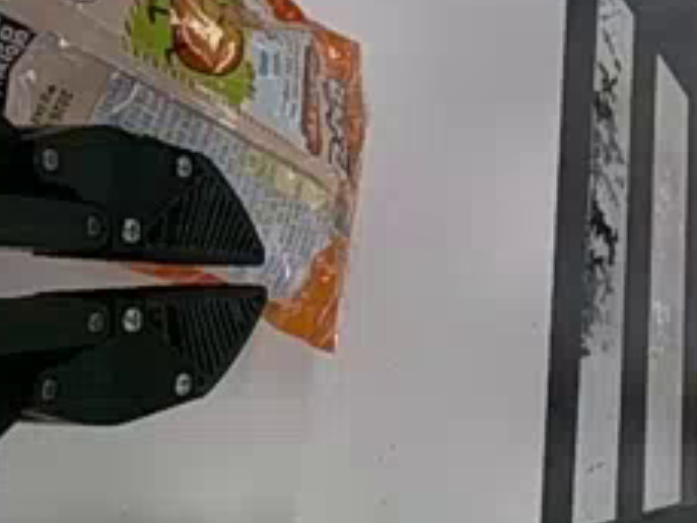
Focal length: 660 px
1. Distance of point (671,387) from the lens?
3.05 metres
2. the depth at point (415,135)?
0.46 metres
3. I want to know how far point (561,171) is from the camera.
2.23 metres
